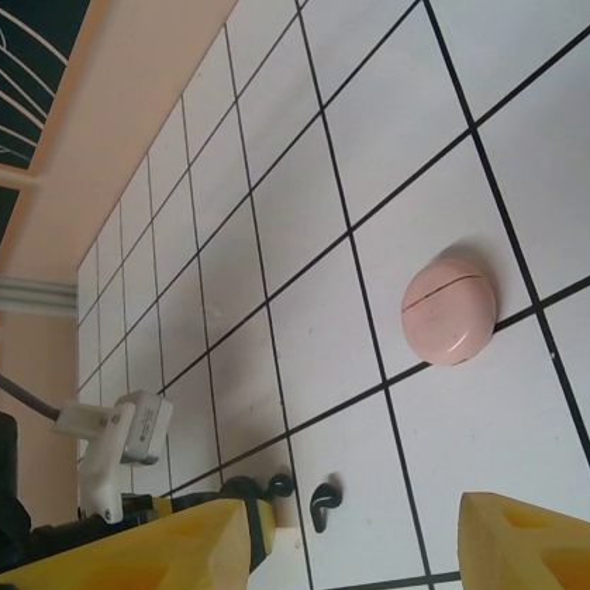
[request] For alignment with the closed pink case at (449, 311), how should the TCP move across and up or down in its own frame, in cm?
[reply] 4.7 cm right; 3.6 cm down
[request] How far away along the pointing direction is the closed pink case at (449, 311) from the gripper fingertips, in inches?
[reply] About 6.2 in
